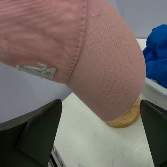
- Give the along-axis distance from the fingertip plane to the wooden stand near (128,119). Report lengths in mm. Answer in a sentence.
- Depth-wise, along the approach, the wooden stand near (128,119) lies in front of the fingers by 118 mm.
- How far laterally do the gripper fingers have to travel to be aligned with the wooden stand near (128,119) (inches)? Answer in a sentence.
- Measured sideways from the fingers, the position of the wooden stand near (128,119) is 3.6 in to the right.
